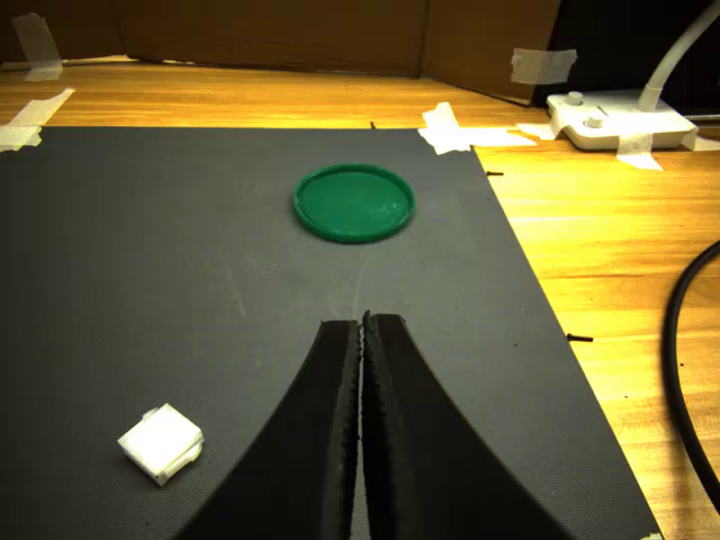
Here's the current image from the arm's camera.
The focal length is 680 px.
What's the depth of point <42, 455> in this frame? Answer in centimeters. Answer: 26.8cm
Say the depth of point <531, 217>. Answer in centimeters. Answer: 40.2cm
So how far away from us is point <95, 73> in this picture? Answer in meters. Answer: 0.525m
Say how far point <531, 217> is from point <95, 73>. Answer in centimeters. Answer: 34.8cm
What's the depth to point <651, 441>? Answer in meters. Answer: 0.286m
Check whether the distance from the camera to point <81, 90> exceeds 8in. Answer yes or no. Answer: yes
